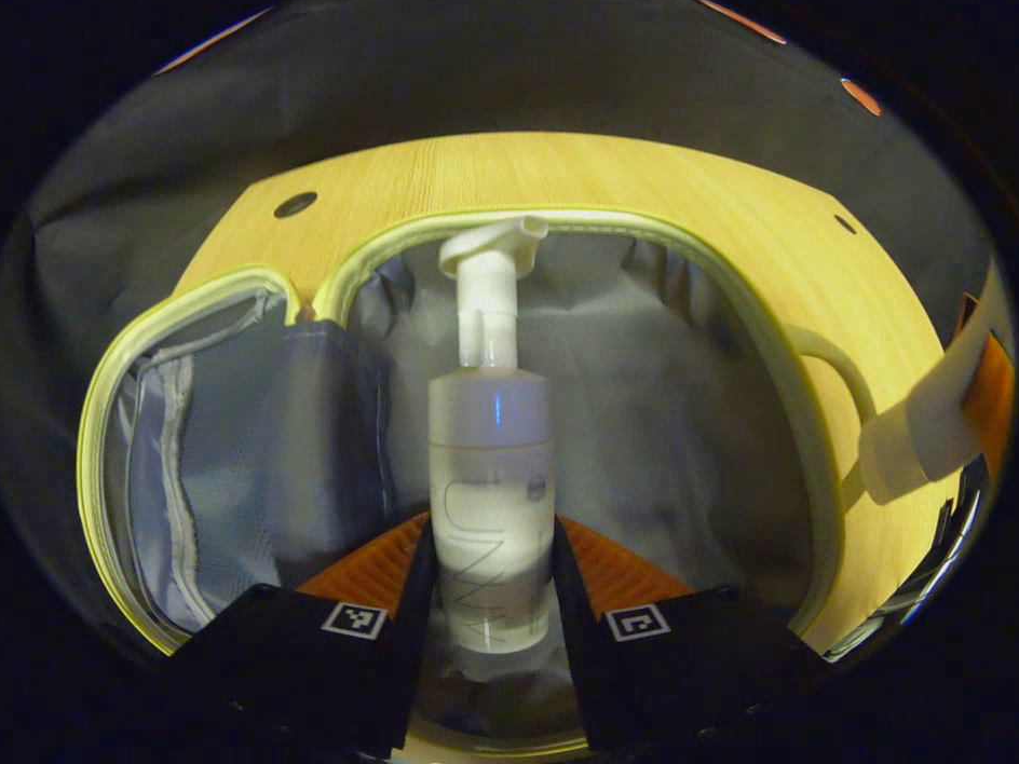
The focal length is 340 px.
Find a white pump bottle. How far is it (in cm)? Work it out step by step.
Location: (489, 400)
Edge pixels: (429, 437), (549, 433)
Size in pixels = sqrt((549 - 429)^2 + (437 - 433)^2) = 120 px
Physical size: about 4.1 cm
Distance = focal length * physical size / size in pixels = 340 * 4.1 / 120 = 11.6 cm
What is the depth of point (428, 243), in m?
0.195
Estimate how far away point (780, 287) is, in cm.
25.0
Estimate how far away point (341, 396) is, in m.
0.154
